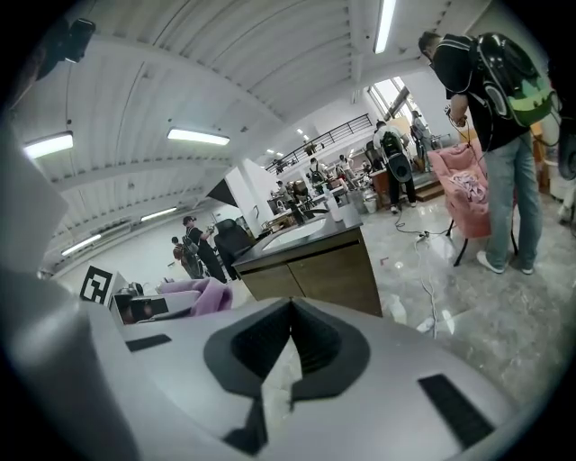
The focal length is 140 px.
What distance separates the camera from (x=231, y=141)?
2736 millimetres

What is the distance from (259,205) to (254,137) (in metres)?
1.802

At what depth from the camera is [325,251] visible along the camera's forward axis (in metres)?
0.596

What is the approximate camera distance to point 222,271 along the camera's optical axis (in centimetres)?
287.7

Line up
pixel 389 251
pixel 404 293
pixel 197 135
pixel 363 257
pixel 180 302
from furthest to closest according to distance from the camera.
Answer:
1. pixel 197 135
2. pixel 389 251
3. pixel 404 293
4. pixel 363 257
5. pixel 180 302

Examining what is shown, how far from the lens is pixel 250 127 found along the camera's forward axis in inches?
100.24

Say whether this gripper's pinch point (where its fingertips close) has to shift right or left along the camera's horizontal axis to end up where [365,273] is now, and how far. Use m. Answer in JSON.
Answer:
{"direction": "right", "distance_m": 0.345}

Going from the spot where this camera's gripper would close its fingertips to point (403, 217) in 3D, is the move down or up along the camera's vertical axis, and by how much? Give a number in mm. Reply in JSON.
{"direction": "up", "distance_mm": 268}

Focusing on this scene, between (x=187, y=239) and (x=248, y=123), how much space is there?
9.050ft

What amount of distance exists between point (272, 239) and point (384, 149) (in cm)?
215.7

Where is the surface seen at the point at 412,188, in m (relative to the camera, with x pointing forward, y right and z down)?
(1.926, 2.198, -0.766)

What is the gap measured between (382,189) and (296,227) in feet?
7.838

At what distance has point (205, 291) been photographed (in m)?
0.160

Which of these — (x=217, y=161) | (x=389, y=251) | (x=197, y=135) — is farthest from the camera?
(x=217, y=161)

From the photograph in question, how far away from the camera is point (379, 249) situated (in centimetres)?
147.4

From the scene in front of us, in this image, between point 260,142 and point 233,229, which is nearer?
point 233,229

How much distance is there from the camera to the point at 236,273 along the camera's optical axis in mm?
1645

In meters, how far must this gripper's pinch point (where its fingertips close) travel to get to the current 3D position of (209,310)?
0.121

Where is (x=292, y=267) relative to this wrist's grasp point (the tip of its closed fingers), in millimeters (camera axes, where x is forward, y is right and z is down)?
(577, 14, 137)

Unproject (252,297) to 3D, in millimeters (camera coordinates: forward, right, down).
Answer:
(1800, -561, 961)

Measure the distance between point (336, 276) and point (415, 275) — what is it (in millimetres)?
882

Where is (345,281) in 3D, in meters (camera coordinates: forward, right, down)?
(0.611, 0.259, 0.245)

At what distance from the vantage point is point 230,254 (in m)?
1.606

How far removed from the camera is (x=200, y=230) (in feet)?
8.269

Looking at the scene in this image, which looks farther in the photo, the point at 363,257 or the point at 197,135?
the point at 197,135

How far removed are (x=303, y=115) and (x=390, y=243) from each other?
3098 millimetres
